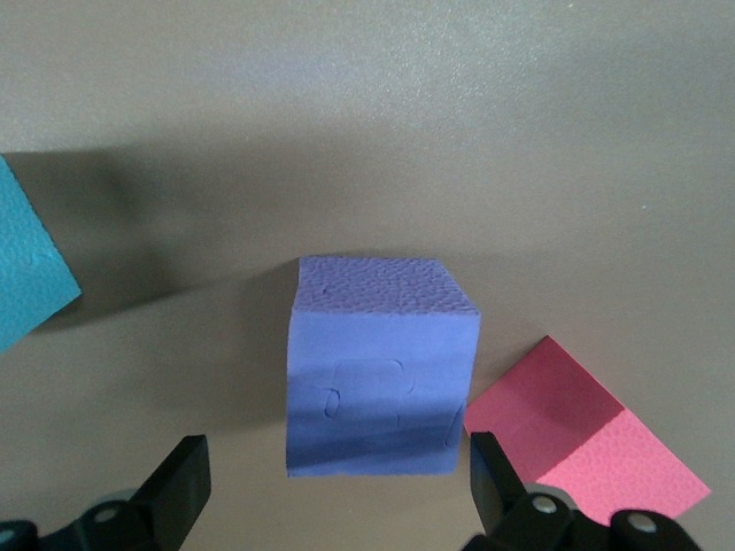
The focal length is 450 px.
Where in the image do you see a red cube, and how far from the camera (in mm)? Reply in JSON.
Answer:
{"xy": [580, 443], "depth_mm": 161}

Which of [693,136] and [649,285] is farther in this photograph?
[649,285]

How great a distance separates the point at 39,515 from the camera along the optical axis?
0.218 metres

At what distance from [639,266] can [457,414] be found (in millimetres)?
120

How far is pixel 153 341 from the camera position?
0.193 m

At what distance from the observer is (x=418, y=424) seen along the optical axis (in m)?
0.144

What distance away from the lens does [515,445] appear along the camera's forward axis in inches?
7.13

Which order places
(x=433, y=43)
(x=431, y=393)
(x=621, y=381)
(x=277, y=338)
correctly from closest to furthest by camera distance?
(x=431, y=393) → (x=433, y=43) → (x=277, y=338) → (x=621, y=381)

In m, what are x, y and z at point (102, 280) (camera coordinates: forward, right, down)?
(0.182, -0.111, 0.001)

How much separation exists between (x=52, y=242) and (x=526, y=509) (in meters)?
0.191

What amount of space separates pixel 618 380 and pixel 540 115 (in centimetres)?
13.7

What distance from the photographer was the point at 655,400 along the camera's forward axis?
227 mm

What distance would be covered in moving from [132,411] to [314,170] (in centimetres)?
13.9

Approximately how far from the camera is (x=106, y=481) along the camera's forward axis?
215 millimetres

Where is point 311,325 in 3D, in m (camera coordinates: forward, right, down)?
(0.130, -0.017, 0.014)

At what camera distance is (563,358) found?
0.194 m

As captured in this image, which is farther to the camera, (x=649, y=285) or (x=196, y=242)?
(x=649, y=285)

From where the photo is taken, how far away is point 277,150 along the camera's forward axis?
6.73 inches
